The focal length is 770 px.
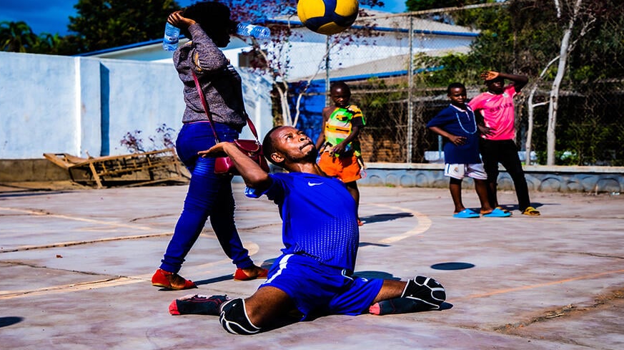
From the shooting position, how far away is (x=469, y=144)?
375 inches

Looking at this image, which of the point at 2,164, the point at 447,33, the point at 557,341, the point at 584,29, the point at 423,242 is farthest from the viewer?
the point at 447,33

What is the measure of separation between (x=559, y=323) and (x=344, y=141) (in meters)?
4.97

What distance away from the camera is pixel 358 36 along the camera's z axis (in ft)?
61.6

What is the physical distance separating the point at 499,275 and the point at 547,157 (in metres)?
8.77

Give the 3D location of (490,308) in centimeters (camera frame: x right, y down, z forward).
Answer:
(97, 73, 418)

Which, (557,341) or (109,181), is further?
(109,181)

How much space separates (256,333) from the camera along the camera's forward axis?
3.68 metres

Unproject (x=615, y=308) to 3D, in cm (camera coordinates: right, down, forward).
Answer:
(164, 72, 416)

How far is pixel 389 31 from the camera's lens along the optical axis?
61.2 feet

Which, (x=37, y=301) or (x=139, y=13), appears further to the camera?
(x=139, y=13)

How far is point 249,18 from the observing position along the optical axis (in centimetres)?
2090

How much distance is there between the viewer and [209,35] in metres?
5.02

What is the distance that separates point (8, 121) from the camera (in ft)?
58.4

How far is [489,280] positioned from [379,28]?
13150mm

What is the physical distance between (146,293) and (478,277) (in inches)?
86.6

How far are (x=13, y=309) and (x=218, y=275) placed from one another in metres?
1.55

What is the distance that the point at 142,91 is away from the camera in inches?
785

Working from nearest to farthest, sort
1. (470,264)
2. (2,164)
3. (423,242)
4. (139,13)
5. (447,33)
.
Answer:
(470,264) < (423,242) < (2,164) < (447,33) < (139,13)

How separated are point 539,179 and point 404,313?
10.2 metres

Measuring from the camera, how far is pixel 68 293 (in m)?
4.69

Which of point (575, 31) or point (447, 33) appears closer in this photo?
point (575, 31)

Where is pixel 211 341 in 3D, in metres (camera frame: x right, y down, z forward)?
(-0.46, 0.77, 3.56)
